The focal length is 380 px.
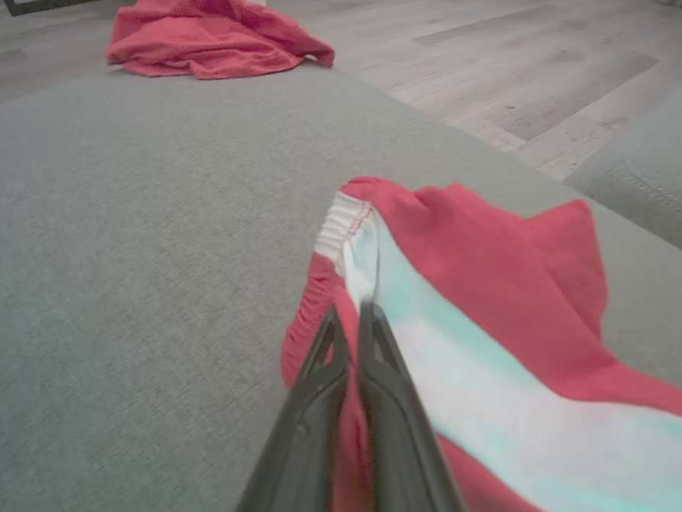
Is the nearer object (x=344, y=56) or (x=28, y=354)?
(x=28, y=354)

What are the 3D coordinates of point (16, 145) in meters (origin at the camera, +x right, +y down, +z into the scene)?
(-0.258, -0.088, 0.305)

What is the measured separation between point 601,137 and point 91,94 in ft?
4.210

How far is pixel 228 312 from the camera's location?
0.629ft

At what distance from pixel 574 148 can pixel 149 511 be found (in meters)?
1.272

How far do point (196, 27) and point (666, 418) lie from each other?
50.5 cm

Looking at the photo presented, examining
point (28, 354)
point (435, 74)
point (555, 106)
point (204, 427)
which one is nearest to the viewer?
point (204, 427)

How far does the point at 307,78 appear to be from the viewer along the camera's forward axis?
16.50 inches

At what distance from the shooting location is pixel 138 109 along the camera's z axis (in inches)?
13.59

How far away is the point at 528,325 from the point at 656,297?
0.447 ft

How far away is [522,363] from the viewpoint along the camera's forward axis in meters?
0.142

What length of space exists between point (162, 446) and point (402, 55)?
1.606 meters

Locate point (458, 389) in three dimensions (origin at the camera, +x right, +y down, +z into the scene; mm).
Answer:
(42, 47, 130)

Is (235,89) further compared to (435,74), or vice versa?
(435,74)

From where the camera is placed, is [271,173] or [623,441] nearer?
[623,441]

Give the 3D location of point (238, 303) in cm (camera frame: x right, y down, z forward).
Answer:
(-5.3, 2.5, 19.6)

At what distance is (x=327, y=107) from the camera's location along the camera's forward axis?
363mm

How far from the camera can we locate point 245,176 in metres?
0.272

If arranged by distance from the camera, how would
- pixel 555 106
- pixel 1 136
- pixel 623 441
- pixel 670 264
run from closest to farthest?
1. pixel 623 441
2. pixel 670 264
3. pixel 1 136
4. pixel 555 106

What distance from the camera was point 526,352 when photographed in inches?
5.58

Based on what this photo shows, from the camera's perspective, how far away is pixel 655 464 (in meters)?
0.124

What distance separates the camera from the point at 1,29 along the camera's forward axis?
1.529 m

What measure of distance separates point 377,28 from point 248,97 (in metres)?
1.553
